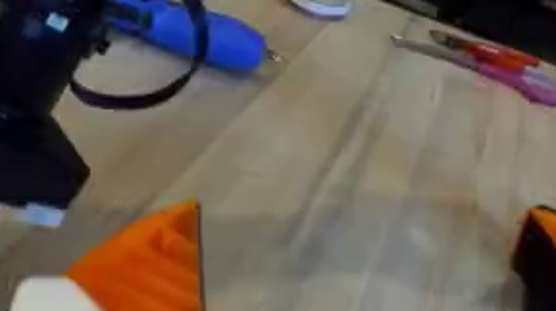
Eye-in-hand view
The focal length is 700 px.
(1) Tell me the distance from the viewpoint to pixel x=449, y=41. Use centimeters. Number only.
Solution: 86.9
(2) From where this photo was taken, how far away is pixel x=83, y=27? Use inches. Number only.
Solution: 10.0
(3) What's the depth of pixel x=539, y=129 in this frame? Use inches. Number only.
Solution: 29.0
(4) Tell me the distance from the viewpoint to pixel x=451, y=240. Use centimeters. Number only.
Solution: 52.0
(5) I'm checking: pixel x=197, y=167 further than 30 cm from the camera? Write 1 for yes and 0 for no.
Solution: 1
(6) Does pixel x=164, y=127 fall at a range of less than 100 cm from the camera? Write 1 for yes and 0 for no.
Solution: 1
